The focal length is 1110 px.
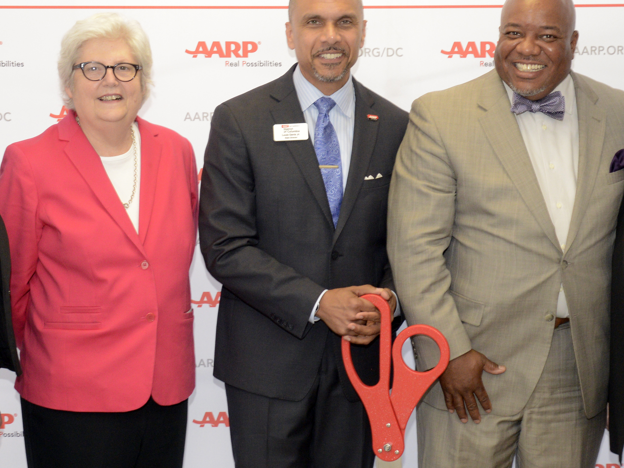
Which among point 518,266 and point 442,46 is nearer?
point 518,266

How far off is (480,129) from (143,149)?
2.68ft

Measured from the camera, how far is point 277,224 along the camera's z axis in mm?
2690

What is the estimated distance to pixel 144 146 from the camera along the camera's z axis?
2.76 metres

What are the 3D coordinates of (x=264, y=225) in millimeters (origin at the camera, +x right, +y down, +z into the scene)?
(-115, -20, 2700)

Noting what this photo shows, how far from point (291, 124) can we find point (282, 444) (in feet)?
2.55

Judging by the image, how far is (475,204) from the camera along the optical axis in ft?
8.72

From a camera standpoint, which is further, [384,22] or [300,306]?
[384,22]

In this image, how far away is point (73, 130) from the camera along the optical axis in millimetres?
2683

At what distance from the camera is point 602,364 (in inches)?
107

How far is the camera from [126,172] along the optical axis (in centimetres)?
272

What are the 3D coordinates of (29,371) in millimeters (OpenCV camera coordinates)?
(-675, 330, 2661)

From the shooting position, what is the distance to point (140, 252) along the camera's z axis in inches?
104

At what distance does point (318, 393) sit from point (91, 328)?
57 centimetres

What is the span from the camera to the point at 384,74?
3232mm

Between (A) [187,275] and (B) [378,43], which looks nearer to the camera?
(A) [187,275]

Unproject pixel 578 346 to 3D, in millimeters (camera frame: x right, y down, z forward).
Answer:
(647, 272, 2665)

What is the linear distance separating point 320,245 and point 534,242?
0.51 metres

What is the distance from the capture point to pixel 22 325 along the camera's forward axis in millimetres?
2709

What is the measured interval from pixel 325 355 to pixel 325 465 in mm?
289

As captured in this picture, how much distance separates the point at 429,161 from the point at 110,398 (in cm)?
94
